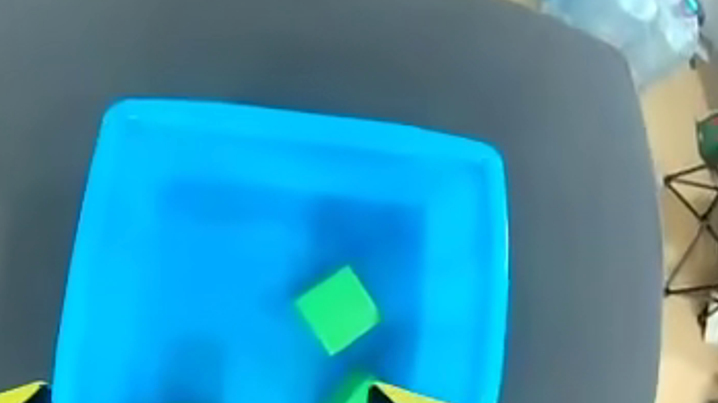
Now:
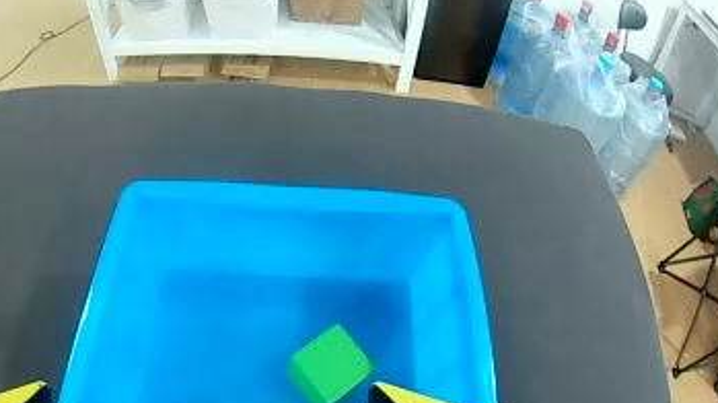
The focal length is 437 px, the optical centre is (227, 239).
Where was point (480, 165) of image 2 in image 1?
[514, 76]
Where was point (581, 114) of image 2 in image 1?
[608, 6]
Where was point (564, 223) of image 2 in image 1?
[593, 158]
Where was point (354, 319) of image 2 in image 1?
[365, 255]
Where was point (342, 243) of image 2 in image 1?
[360, 176]
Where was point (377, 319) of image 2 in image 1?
[389, 255]
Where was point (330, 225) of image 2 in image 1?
[349, 161]
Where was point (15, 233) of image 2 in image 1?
out of view
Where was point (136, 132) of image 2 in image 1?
[123, 11]
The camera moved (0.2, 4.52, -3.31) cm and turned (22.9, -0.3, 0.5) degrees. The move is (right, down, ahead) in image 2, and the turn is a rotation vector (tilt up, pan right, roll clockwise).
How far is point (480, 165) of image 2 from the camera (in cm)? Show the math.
Match in image 1: (514, 76)
Lens distortion: too large to triangulate
Depth ≈ 30.1 cm
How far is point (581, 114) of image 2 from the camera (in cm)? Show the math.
Match in image 1: (608, 6)
Lens distortion: too large to triangulate
Depth ≈ 90.2 cm
